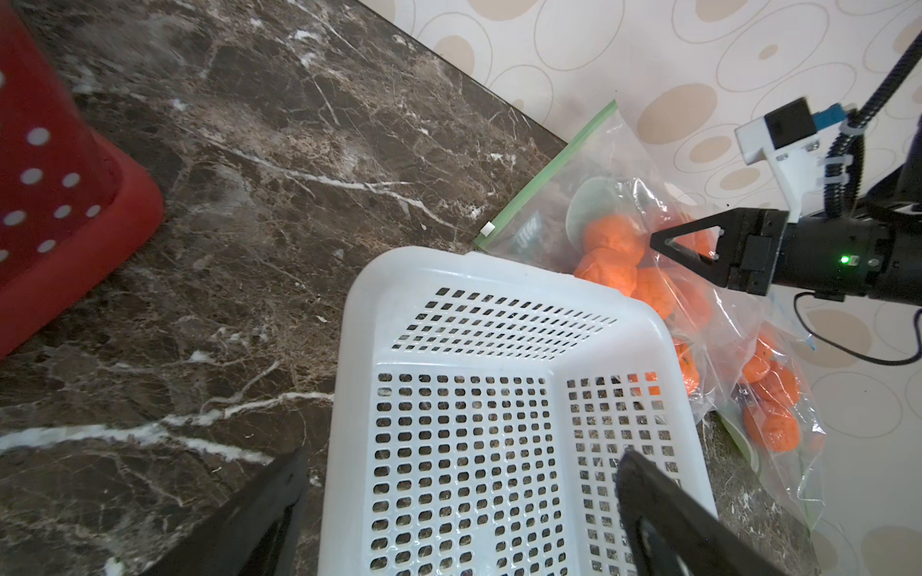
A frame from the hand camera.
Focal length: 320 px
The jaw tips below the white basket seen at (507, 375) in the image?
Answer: Yes.
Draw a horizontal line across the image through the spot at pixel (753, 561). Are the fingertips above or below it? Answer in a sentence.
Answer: The fingertips appear above the spot at pixel (753, 561) in the image.
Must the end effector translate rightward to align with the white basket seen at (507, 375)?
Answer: Yes
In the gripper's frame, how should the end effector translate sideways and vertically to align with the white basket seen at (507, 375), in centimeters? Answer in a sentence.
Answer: Move the gripper 4.5 cm to the right and 11.0 cm down.
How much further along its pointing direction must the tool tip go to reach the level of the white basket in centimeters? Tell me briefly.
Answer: 16.4 cm.
